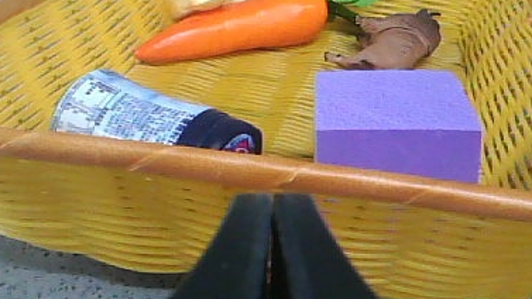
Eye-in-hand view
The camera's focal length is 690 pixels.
> Suppose the purple block at pixel column 393, row 120 gets packed so it sits right over the orange carrot. In the photo, does the purple block at pixel column 393, row 120 move left or right?
a) right
b) left
b) left
> Is it true that the orange carrot is closer to the camera than the purple block at pixel column 393, row 120?
a) no
b) yes
a) no
> If the arms must not cross, with one working from the image's left and the other from its right, which object goes to the right arm, the orange carrot or the purple block at pixel column 393, row 120?
a) the purple block
b) the orange carrot
a) the purple block
> With focus locked on the purple block at pixel column 393, row 120, does the orange carrot sit behind the focus or in front of the focus?
a) in front of the focus
b) behind the focus
b) behind the focus
